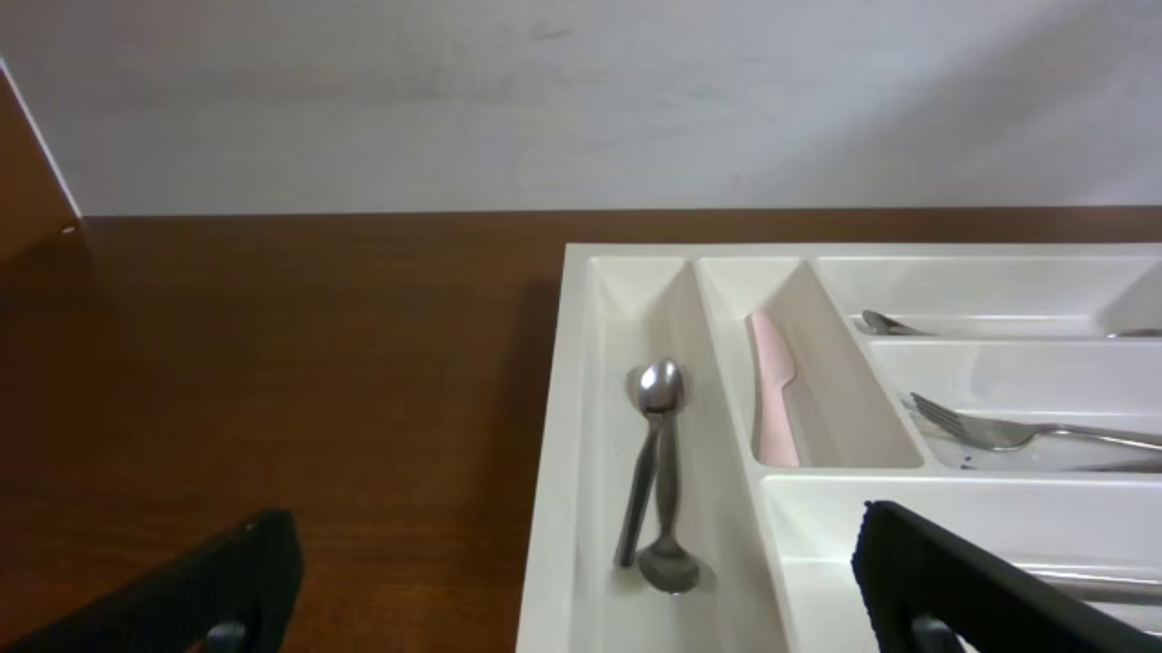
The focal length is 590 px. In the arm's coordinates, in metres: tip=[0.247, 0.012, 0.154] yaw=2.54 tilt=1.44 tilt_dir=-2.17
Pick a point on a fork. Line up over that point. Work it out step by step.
Fork: pixel (990, 434)
Where the gripper would land: below the image
Error right in the image ≈ 0.227 m
Error up in the image ≈ 0.180 m
Image right, in the arm's axes = (cos(yaw), sin(yaw)) = (cos(2.54), sin(2.54)) = (-0.824, 0.566)
Image up, in the arm's axes = (-sin(yaw), cos(yaw)) = (-0.566, -0.824)
Move = error right · image right + error up · image up = 0.227 · (-0.824, 0.566) + 0.180 · (-0.566, -0.824) = (-0.289, -0.020) m
New position = tip + move = (0.247, 0.012) + (-0.289, -0.020) = (-0.042, -0.008) m
Distance to move = √((-0.289)² + (-0.020)²) = 0.290 m
Lined up already (within 0.02 m)? 0.290 ≥ 0.02, so no
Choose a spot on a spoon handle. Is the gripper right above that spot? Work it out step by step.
Spoon handle: pixel (647, 459)
Where the gripper would land: below the image
Error right in the image ≈ 0.034 m
Error up in the image ≈ 0.170 m
Image right, in the arm's axes = (cos(yaw), sin(yaw)) = (cos(2.54), sin(2.54)) = (-0.824, 0.566)
Image up, in the arm's axes = (-sin(yaw), cos(yaw)) = (-0.566, -0.824)
Move = error right · image right + error up · image up = 0.034 · (-0.824, 0.566) + 0.170 · (-0.566, -0.824) = (-0.124, -0.121) m
New position = tip + move = (0.247, 0.012) + (-0.124, -0.121) = (0.123, -0.109) m
Distance to move = √((-0.124)² + (-0.121)²) = 0.173 m
Lined up (within 0.02 m)? 0.173 ≥ 0.02, so no
